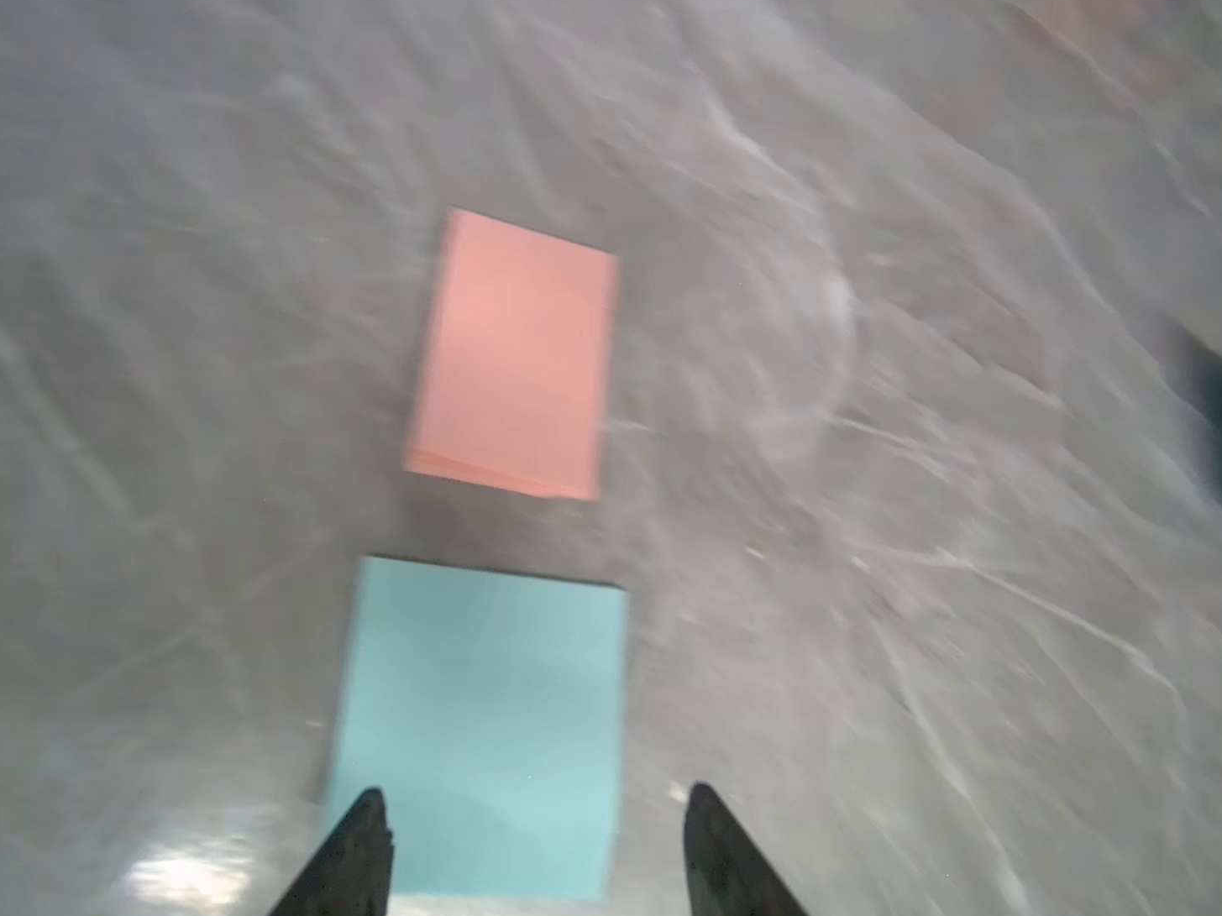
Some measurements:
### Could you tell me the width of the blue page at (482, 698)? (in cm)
Roughly 7.8 centimetres.

